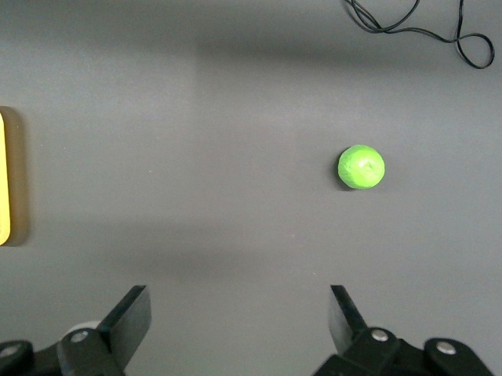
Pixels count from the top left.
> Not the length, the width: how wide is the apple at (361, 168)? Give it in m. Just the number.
0.076
